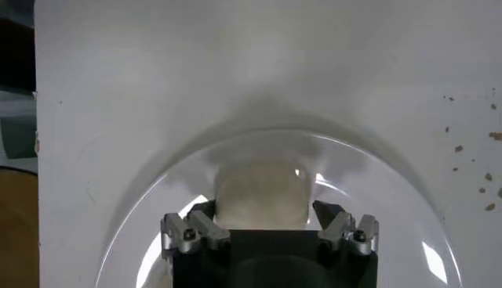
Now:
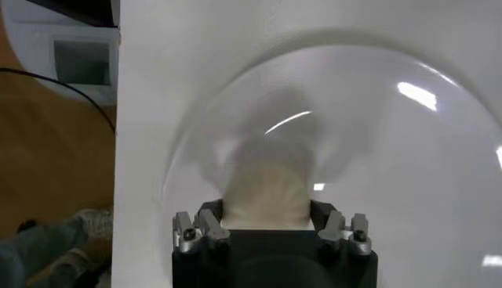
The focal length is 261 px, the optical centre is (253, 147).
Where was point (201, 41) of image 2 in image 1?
[126, 134]
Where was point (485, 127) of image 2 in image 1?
[408, 188]
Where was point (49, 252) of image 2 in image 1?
out of view
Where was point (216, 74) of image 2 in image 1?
[144, 166]
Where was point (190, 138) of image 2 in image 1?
[119, 242]
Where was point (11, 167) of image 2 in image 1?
out of view
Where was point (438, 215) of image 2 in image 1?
[386, 277]
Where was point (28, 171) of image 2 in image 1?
out of view
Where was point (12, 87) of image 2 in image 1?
out of view
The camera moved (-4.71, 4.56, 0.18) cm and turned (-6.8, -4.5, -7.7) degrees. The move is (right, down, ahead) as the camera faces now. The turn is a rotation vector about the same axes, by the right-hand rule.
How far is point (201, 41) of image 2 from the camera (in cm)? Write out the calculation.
Same point in image 1: (126, 134)
Lens distortion: small
With the camera's turn undone = (126, 134) rotated by (6.8, 4.5, 7.7) degrees = (153, 88)
Shift in x = 153 − 201 = -48 px
Pixels from centre = 153 − 253 = -100 px
Depth = (focal length × move right − pixels from centre × move ahead) ÷ shift = (261 × (-4.71) − (-100) × 0.18) ÷ (-48) = (-1229.31 − (-18)) ÷ (-48) = -1211.31 ÷ (-48) = 25.2 cm
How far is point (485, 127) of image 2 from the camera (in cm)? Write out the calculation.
Same point in image 1: (408, 188)
Lens distortion: small
With the camera's turn undone = (408, 188) rotated by (6.8, 4.5, 7.7) degrees = (429, 180)
Shift in x = 429 − 485 = -56 px
Pixels from centre = 429 − 253 = 176 px
Depth = (focal length × move right − pixels from centre × move ahead) ÷ shift = (261 × (-4.71) − 176 × 0.18) ÷ (-56) = (-1229.31 − 31.68) ÷ (-56) = -1260.99 ÷ (-56) = 22.5 cm
